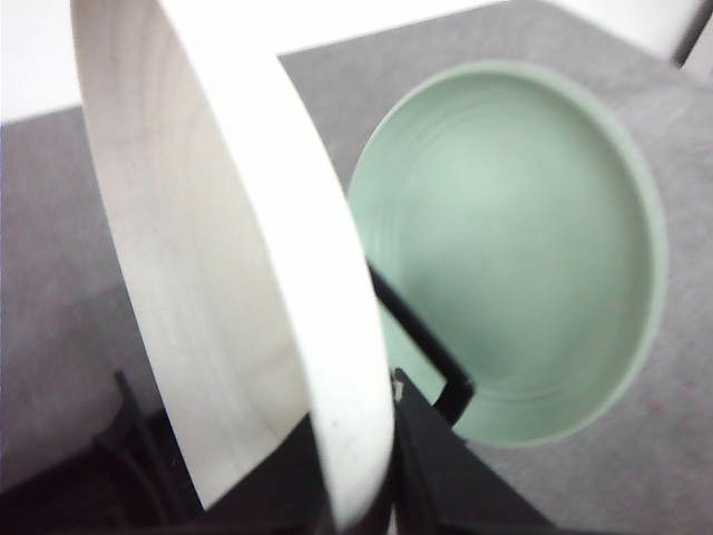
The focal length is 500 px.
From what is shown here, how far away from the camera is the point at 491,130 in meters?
0.27

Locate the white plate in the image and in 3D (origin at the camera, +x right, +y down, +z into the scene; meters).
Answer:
(224, 290), at (-0.055, 0.009, 0.189)

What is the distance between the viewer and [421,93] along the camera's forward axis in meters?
0.28

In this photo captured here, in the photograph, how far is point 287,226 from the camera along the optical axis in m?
0.07

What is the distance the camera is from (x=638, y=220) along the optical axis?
8.91 inches

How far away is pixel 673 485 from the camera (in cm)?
31.3

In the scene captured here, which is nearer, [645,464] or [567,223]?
[567,223]

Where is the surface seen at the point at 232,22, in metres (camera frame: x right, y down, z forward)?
(-0.020, -0.036, 0.075)

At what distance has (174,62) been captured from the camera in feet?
0.45

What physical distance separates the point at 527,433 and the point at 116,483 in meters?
0.22

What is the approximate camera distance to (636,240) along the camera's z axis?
228 millimetres

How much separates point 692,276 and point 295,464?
1.490 feet

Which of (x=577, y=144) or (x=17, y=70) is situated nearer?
(x=577, y=144)

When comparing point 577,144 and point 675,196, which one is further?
point 675,196

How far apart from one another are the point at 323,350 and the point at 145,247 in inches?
7.00

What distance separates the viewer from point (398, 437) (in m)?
0.10

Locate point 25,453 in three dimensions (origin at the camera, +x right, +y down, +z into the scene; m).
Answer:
(-0.195, 0.105, 0.286)

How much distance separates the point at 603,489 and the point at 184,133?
12.01 inches
